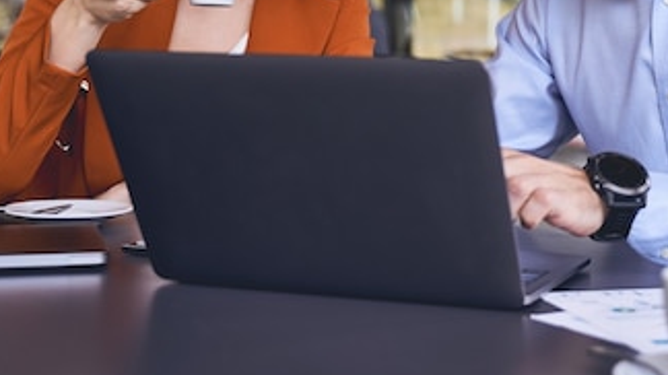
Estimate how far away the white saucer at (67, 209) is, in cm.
153.7
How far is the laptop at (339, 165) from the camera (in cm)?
104.1
